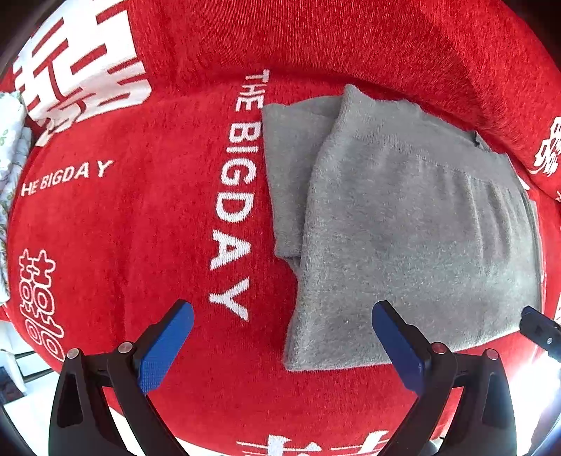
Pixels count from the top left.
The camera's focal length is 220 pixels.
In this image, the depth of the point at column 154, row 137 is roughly 9.1 inches.
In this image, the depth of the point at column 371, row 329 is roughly 6.0 inches.
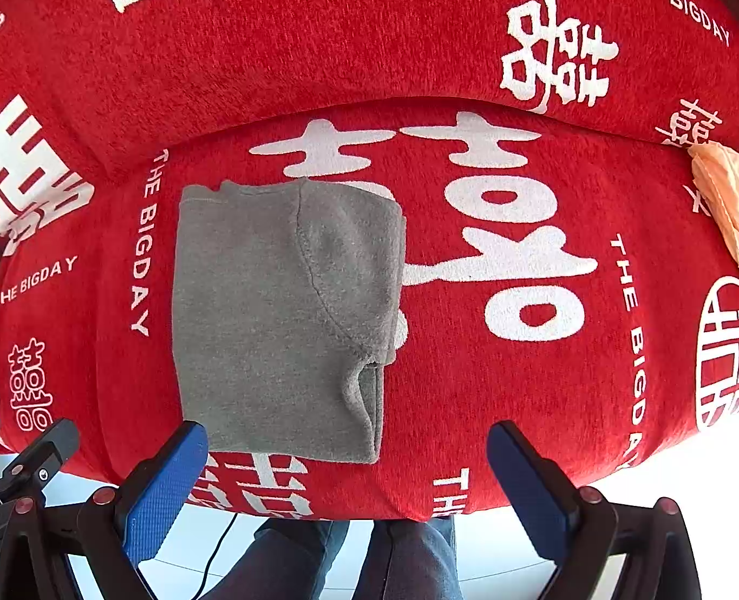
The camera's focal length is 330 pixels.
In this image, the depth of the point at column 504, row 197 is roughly 14.8 inches.
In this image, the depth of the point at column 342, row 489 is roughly 13.3 inches.
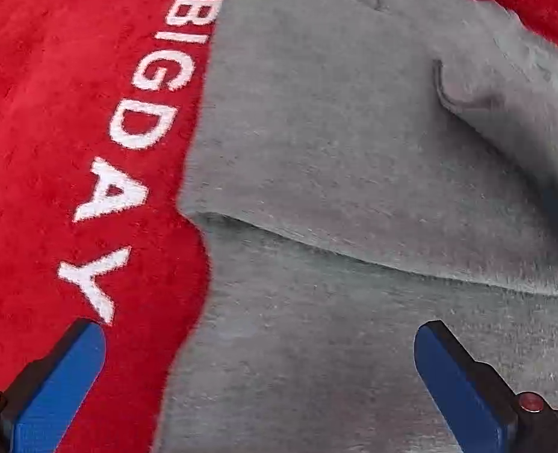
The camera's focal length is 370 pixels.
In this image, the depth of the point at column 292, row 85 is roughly 6.4 inches.
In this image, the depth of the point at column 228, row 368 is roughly 5.2 inches.
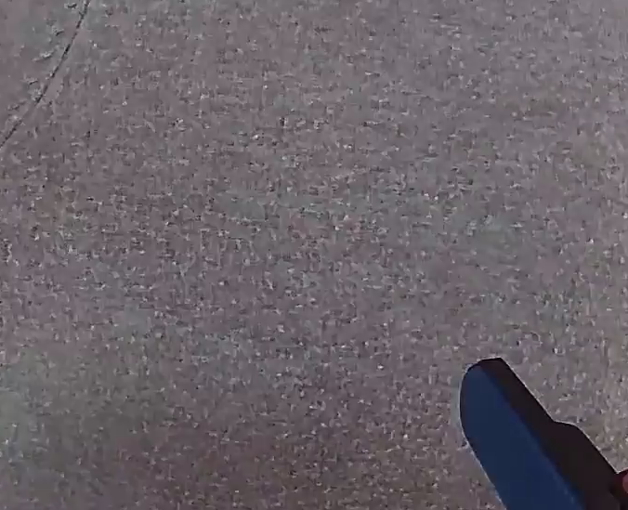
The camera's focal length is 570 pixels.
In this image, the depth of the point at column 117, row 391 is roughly 5.9 inches.
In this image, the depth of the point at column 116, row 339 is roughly 5.9 inches.
